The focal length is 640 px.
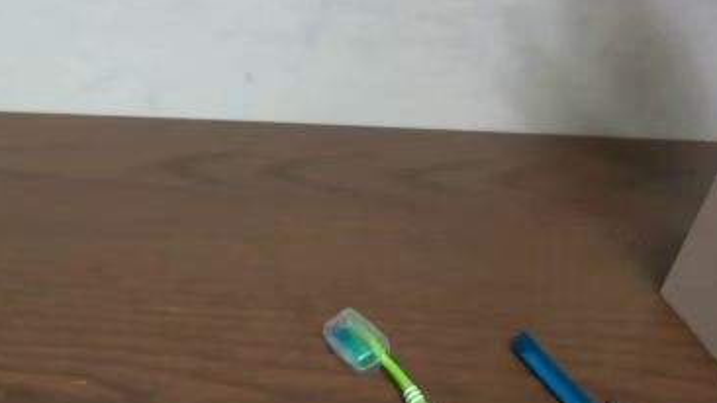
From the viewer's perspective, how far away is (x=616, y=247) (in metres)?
0.494

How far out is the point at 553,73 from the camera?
633mm

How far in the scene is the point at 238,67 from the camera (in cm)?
57.4

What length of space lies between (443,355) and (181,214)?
0.210 meters

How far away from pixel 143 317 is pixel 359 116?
0.333 meters

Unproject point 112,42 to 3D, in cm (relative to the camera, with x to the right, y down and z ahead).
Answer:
(-21.7, -14.1, 54.3)

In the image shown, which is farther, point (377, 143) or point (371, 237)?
point (377, 143)

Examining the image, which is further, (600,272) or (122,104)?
(122,104)

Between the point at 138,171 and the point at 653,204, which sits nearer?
the point at 138,171

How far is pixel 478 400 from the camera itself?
337 mm

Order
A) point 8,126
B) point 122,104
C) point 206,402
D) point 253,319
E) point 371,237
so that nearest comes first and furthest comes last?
point 206,402 < point 253,319 < point 371,237 < point 8,126 < point 122,104

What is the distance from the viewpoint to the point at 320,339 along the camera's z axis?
14.08 inches

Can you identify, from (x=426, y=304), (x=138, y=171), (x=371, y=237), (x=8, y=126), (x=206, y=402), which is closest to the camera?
(x=206, y=402)

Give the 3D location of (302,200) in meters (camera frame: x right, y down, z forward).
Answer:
(-0.044, -0.001, 0.490)

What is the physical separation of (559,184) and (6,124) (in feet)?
1.607

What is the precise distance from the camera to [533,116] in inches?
25.80

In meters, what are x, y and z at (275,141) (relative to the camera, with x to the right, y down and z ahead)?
(-0.077, -0.054, 0.575)

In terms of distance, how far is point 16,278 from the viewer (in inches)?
14.26

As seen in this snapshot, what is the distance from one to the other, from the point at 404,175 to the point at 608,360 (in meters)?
0.230

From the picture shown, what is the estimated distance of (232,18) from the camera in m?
0.552

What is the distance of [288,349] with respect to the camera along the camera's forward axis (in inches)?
13.67

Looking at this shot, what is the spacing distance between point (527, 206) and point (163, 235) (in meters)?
0.291

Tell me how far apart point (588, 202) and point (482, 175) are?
3.44 inches
